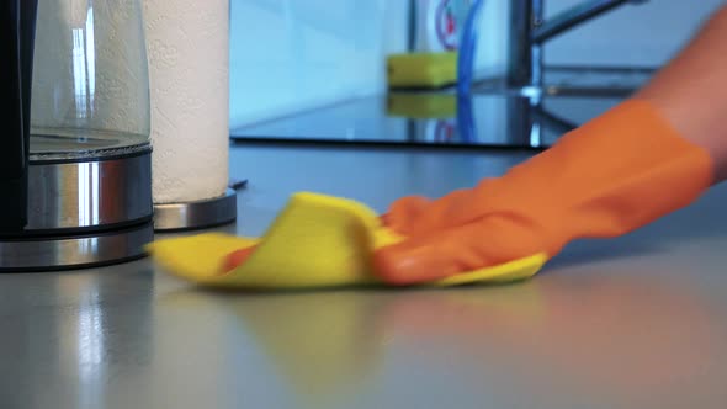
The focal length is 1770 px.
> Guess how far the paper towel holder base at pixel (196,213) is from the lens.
Approx. 1.54 metres
